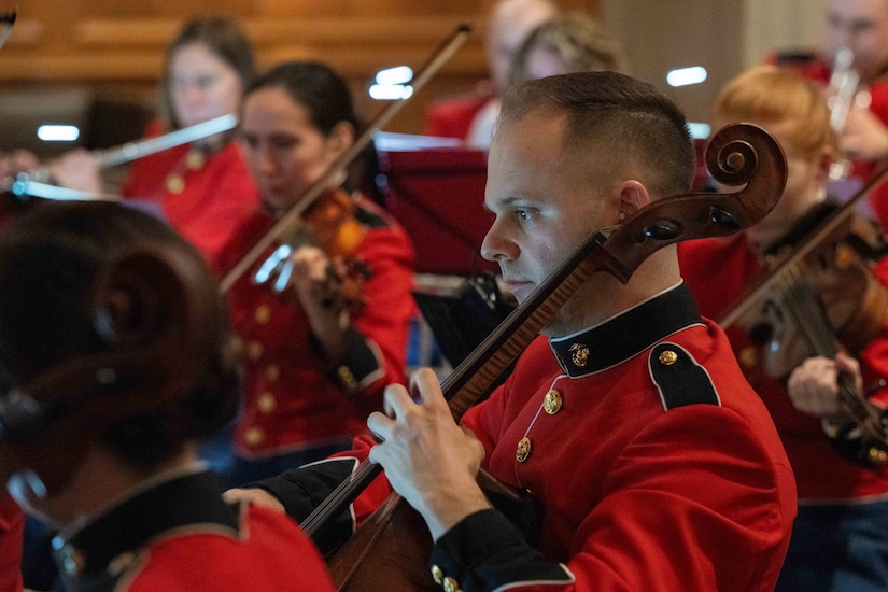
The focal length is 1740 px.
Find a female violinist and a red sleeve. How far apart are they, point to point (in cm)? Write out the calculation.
Female violinist: pixel (316, 310), depth ≈ 316.1 cm
Red sleeve: pixel (388, 301), depth ≈ 326.5 cm
Offset in the image plane ≈ 12.7 cm
Depth offset = 326.5 - 316.1 = 10.4 cm
Straight-line distance = √(offset in the image plane² + depth offset²) = √(12.7² + 10.4²) = 16.4 cm
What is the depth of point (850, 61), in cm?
400.1
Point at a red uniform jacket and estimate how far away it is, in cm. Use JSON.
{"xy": [294, 356], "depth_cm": 328.3}
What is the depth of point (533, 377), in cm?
243.0
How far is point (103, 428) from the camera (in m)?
1.959
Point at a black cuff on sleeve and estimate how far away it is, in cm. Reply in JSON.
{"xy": [312, 496], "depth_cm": 234.7}
